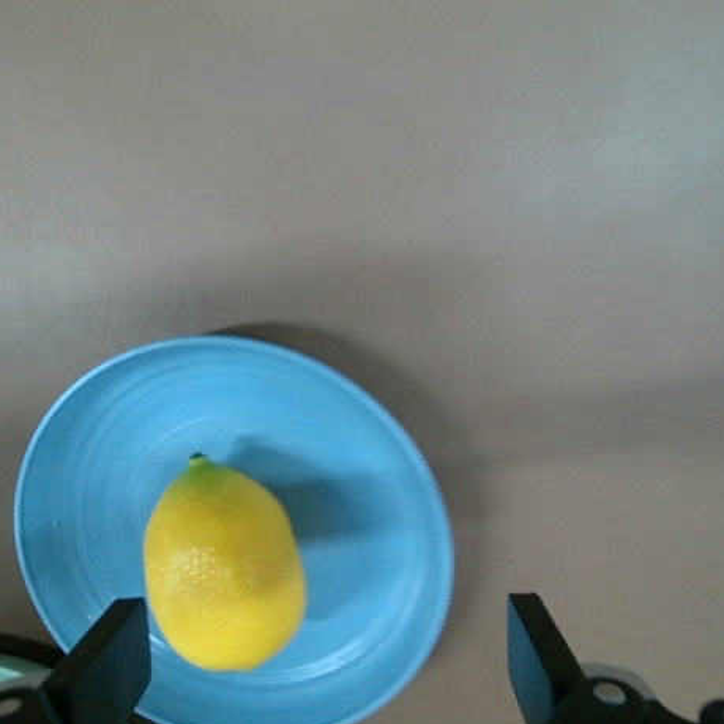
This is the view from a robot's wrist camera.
Would it be wrong to say the lemon is in the left half of the picture?
No.

If a tool sits on the right side of the lemon in the camera's view and pushes it sideways, will the lemon move away from the gripper?
Yes.

Which of the image's two halves, right or left, should you print if you want the part of the blue plate at [248, 403] out of the print?
Right.

If I push the blue plate at [248, 403] from its right side, will it move toward the centre or away from the centre of the photo?
Away from the centre.

